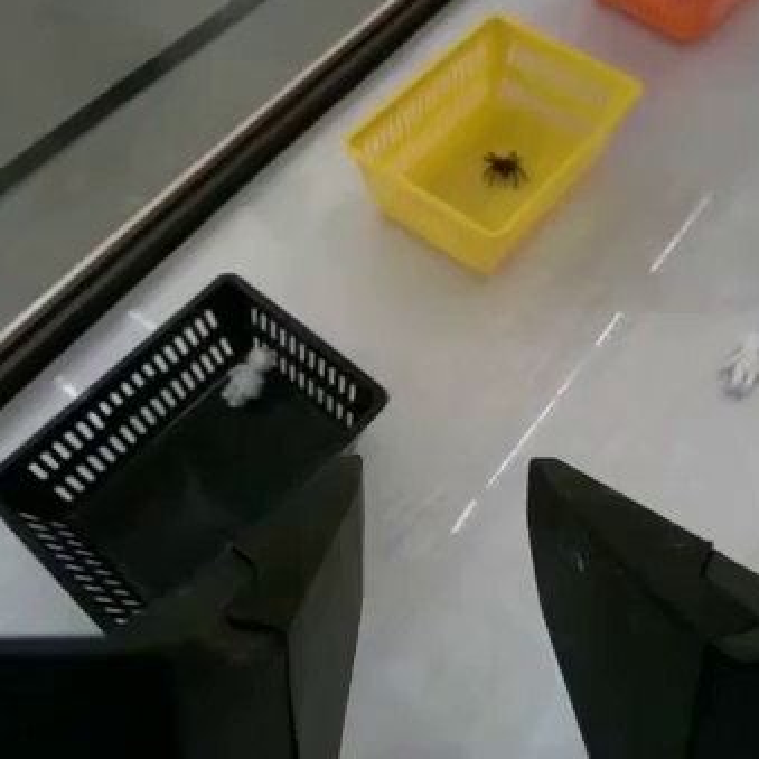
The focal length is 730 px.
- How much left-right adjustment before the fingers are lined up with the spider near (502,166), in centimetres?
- Just about 6.6 centimetres right.
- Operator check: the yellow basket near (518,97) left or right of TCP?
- Looks like right.
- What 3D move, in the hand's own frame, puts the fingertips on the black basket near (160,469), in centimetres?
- Shift 12.6 centimetres left, 12.4 centimetres down and 23.8 centimetres forward.
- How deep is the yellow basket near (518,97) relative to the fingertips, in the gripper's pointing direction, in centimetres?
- Looks like 42.2 centimetres.
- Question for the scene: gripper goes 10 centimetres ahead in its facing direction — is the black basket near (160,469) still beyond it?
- yes
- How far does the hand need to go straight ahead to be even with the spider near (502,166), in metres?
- 0.388 metres or so.
